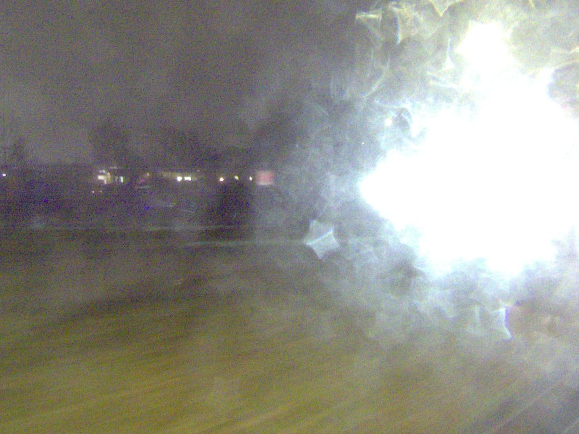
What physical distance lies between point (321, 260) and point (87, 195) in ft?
27.1

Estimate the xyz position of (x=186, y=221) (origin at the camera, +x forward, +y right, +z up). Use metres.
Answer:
(16.24, -3.39, -0.13)

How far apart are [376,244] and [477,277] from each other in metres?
4.08

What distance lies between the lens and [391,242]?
1240 cm

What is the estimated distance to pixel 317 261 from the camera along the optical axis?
9127mm

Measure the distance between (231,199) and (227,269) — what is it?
7.48 m

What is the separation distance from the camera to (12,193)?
48.3ft

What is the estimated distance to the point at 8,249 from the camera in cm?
892

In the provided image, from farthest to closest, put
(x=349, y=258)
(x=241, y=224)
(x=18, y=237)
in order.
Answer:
(x=241, y=224) > (x=18, y=237) > (x=349, y=258)

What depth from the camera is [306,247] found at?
1110cm

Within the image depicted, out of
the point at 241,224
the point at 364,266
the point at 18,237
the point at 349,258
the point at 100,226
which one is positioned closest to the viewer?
the point at 364,266

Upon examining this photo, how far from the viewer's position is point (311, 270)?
834 centimetres

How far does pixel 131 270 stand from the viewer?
25.5 feet

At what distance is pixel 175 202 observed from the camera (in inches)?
622

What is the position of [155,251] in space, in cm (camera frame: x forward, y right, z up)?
(968, -264, -65)

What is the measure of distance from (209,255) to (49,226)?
8.64 m

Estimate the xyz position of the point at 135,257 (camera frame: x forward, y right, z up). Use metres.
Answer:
(8.87, -2.79, -0.70)

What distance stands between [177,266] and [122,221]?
311 inches

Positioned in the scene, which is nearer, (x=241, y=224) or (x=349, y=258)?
(x=349, y=258)

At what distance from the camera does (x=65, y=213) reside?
1471 cm

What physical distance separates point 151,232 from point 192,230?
59.6 inches

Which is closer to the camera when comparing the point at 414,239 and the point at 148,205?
the point at 414,239
